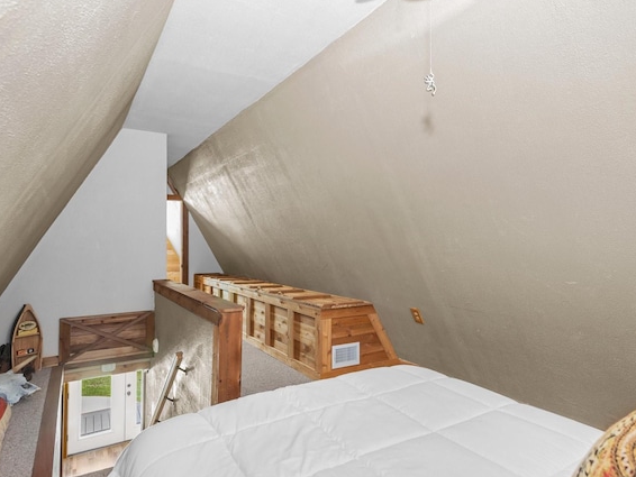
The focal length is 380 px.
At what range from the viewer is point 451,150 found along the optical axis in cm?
224

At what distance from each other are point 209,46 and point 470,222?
6.58ft

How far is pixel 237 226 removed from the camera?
17.3ft

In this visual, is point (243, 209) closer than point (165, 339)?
No

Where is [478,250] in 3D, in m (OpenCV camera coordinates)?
(1.05, 0.08, 2.53)

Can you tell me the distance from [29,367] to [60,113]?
3.44 metres

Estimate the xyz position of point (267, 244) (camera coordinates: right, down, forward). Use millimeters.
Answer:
(-660, 74, 4903)

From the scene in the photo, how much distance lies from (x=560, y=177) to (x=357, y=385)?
1443 millimetres

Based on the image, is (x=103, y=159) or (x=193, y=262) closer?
(x=103, y=159)

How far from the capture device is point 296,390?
1.85 metres

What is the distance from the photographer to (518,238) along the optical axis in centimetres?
227

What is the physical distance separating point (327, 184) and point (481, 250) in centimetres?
137

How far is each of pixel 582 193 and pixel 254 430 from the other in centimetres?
184

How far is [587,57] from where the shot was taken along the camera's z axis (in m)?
1.55

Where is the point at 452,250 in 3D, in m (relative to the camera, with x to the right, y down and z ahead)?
(0.94, 0.09, 2.69)

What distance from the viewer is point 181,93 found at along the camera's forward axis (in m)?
3.13

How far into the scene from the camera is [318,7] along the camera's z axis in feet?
6.57

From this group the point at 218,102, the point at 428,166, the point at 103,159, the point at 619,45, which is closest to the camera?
the point at 619,45

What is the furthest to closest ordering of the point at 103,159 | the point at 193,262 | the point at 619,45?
the point at 193,262, the point at 103,159, the point at 619,45

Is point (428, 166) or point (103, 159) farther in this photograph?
point (103, 159)

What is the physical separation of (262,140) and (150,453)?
9.34 feet

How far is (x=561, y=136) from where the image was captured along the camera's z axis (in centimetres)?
178

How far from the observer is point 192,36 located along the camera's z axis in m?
2.24
